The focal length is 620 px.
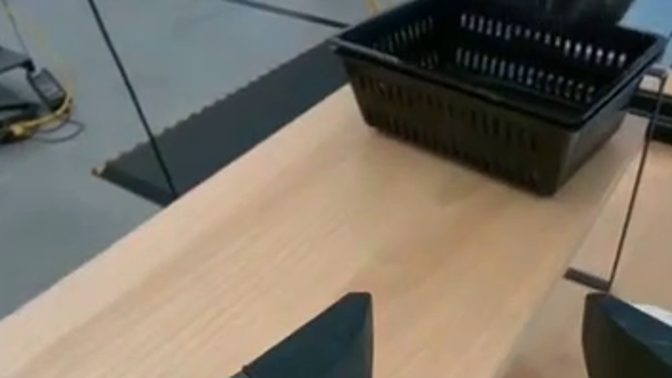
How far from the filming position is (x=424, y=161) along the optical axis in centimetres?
35.1

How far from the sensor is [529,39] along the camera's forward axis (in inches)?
15.04

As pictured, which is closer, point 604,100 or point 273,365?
point 273,365

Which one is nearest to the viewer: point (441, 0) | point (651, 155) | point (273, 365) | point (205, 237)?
point (273, 365)

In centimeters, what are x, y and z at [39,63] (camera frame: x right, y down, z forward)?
(-133.3, -56.4, 304.2)

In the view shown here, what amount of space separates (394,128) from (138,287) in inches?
6.45

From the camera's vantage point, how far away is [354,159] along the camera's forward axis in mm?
360

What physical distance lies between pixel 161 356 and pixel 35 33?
3.507m

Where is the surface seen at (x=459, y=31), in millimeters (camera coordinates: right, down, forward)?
(83, -105, 412)

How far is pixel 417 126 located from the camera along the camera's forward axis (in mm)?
348

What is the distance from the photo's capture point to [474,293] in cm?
26.3

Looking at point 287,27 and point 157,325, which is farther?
point 287,27

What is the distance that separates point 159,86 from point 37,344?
262.1 centimetres

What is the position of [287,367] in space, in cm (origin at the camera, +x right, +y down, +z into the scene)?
(-0.6, 2.2, 7.7)

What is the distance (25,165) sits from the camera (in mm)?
2342

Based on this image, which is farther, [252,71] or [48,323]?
[252,71]

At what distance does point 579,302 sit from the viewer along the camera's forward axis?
1.451 feet

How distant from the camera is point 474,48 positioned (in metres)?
0.409

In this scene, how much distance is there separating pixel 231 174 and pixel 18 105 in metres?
2.609

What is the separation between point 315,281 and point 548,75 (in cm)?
20.8

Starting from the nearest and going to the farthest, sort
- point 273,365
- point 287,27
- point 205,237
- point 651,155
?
point 273,365, point 205,237, point 651,155, point 287,27

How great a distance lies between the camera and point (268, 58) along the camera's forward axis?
114.73 inches

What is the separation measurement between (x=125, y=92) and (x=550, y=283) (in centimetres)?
270.2
